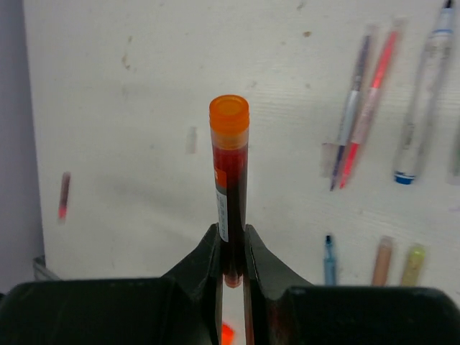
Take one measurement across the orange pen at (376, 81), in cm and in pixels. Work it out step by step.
Actual size ≈ 14.5 cm
Edges: (342, 187), (397, 20)
Apparent size = √((397 − 342)² + (187 − 20)²) = 176 px
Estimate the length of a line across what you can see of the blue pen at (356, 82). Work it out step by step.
Actual size ≈ 14.1 cm
Edges: (330, 184), (372, 26)
Apparent size = √((372 − 330)² + (184 − 26)²) = 163 px
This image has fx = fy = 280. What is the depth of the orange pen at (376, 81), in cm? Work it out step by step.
Depth = focal length × actual size ÷ apparent size = 280 × 14.5 ÷ 176 = 23.1 cm
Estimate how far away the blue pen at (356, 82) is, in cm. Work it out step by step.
Depth = focal length × actual size ÷ apparent size = 280 × 14.1 ÷ 163 = 24.2 cm
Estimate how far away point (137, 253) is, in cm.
45.3
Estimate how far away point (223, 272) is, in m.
0.117
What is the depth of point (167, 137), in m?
0.378
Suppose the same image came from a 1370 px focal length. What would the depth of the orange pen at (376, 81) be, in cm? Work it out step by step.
Depth = focal length × actual size ÷ apparent size = 1370 × 14.5 ÷ 176 = 112.9 cm
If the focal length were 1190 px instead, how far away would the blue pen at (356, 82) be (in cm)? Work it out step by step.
Depth = focal length × actual size ÷ apparent size = 1190 × 14.1 ÷ 163 = 102.9 cm
